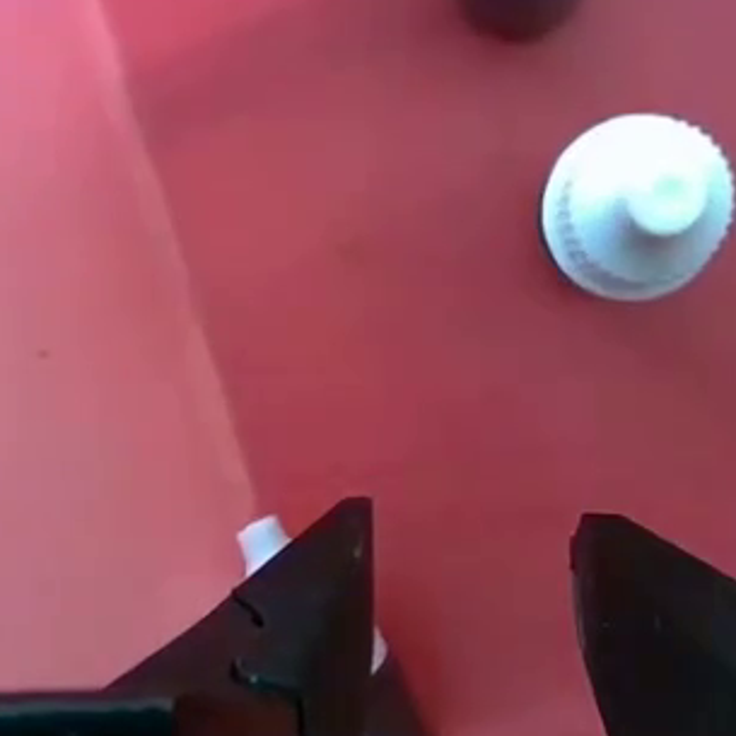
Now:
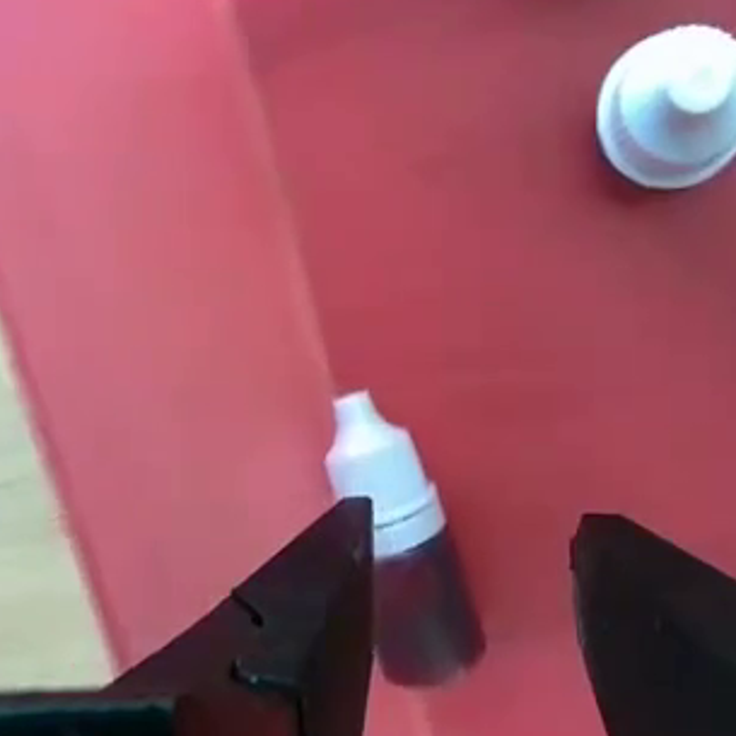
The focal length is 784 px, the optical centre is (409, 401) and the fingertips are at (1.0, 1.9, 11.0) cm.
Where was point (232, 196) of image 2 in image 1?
[129, 293]
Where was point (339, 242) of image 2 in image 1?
[257, 346]
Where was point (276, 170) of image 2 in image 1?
[179, 262]
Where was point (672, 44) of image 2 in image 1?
[630, 143]
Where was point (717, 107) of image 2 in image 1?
[688, 227]
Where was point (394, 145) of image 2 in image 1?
[314, 236]
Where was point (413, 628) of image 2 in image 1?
out of view
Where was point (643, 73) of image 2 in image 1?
[596, 179]
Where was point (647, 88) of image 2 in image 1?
[602, 196]
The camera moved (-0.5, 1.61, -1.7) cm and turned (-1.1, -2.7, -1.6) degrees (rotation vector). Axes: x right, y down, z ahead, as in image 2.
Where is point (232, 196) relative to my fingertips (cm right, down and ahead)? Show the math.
In image 1: (129, 293)
Lens distortion: small
Corrected for the turn = (129, 293) rotated by (1.1, 2.7, 1.6) degrees = (173, 272)
Shift in y = 272 - 196 = 76 px
Pixels from centre = 272 - 401 = -129 px
Depth = (focal length * move down - pixels from centre * move ahead) / shift = (784 * 1.61 - (-129) * (-1.7)) / 76 = (1262.24 - 219.3) / 76 = 1042.94 / 76 = 13.7 cm
Right of the camera = (x - centre x) * depth / focal length = (232 - 409) * 13.7 / 784 = -3.1 cm
Down from the camera = (y - centre y) * depth / focal length = (196 - 401) * 13.7 / 784 = -3.6 cm
From the fingertips = (right, down, depth) - fingertips = (-3.1, -3.6, 13.7) - (1.0, 1.9, 11.0) = (-4.1, -5.5, 2.7) cm
Between the fingers? no
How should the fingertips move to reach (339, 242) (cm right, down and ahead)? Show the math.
In image 1: (257, 346)
Lens distortion: small
Corrected for the turn = (257, 346) rotated by (1.1, 2.7, 1.6) degrees = (297, 328)
Shift in y = 328 - 242 = 86 px
Pixels from centre = 328 - 401 = -73 px
Depth = (focal length * move down - pixels from centre * move ahead) / shift = (784 * 1.61 - (-73) * (-1.7)) / 86 = (1262.24 - 124.1) / 86 = 1138.14 / 86 = 13.2 cm
Right of the camera = (x - centre x) * depth / focal length = (339 - 409) * 13.2 / 784 = -1.2 cm
Down from the camera = (y - centre y) * depth / focal length = (242 - 401) * 13.2 / 784 = -2.7 cm
From the fingertips = (right, down, depth) - fingertips = (-1.2, -2.7, 13.2) - (1.0, 1.9, 11.0) = (-2.2, -4.6, 2.2) cm
Between the fingers? no
